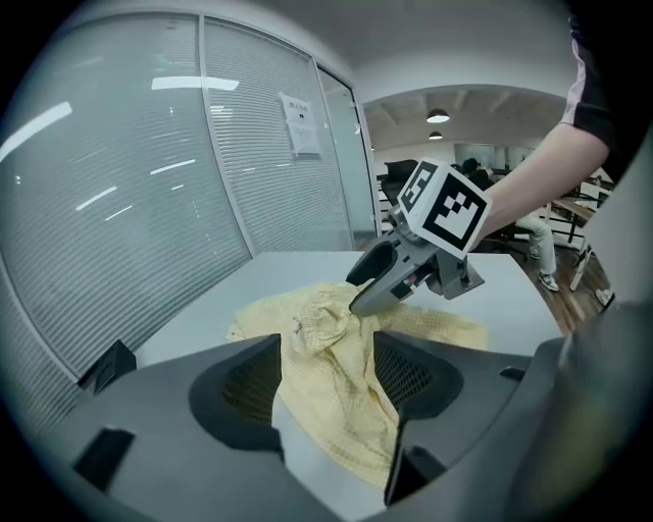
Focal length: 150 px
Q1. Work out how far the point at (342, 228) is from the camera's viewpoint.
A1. The depth is 147.7 cm.

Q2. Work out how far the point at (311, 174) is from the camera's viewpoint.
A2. The depth is 105.5 cm.

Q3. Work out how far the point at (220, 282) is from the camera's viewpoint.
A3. The depth is 55.2 cm.

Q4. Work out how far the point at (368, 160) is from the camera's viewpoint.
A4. The depth is 190.2 cm.

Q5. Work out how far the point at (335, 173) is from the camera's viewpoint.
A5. The depth is 128.5 cm.

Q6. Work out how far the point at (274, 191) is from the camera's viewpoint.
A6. The depth is 83.4 cm.

